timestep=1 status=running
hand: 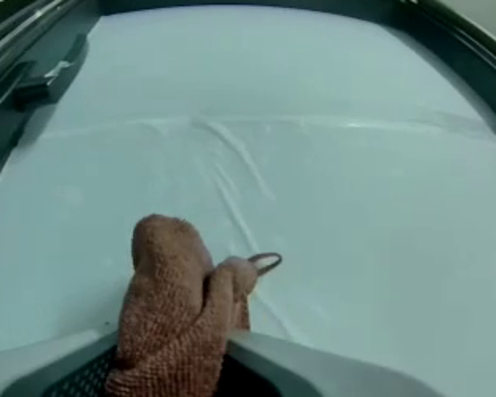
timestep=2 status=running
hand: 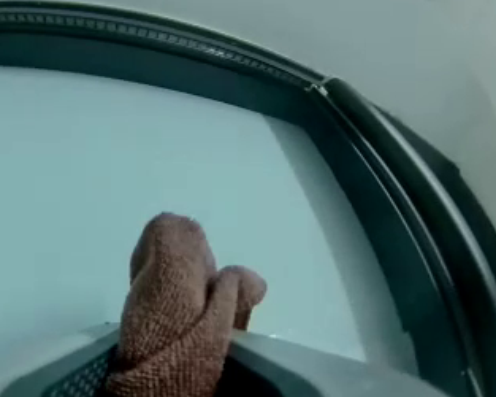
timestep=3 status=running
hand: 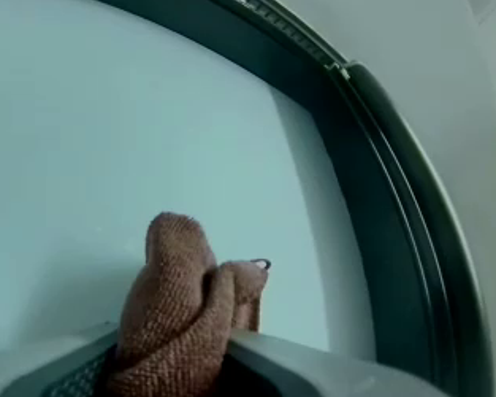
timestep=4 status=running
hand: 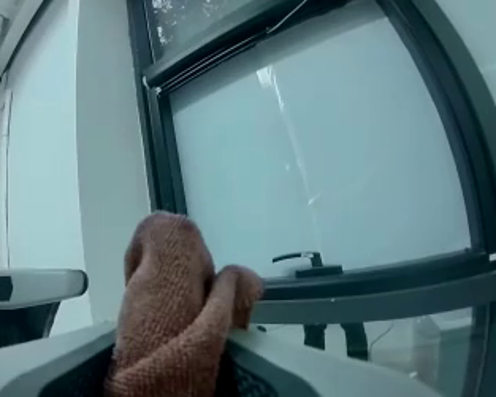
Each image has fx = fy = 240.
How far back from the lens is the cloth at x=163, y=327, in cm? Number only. 7.1
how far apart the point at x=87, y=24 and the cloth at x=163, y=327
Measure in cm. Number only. 109.3
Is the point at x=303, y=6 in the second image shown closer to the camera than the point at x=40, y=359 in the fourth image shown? no
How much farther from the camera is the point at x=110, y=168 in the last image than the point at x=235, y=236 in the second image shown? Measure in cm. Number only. 42.4
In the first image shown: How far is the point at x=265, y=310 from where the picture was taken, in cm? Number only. 12.9
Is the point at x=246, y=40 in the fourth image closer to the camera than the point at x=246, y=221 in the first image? no
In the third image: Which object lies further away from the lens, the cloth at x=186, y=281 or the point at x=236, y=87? point at x=236, y=87
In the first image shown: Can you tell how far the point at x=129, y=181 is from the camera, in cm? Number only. 15.7
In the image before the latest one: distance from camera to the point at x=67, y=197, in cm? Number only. 9.8
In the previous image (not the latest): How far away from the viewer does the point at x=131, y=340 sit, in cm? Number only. 6.5
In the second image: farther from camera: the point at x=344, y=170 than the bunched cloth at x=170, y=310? yes
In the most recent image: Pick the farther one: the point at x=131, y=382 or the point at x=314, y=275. point at x=314, y=275
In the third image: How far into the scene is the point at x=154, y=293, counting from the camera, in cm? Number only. 7.5
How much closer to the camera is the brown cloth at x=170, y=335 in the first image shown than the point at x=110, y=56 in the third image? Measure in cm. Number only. 9.9
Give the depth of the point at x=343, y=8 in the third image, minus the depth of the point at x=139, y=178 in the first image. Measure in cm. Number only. 19.2
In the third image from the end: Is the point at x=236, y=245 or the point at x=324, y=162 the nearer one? point at x=236, y=245
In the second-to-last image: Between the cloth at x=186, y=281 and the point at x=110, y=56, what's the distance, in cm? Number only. 20.4
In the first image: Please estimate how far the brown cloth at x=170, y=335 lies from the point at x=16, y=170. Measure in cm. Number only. 19.9
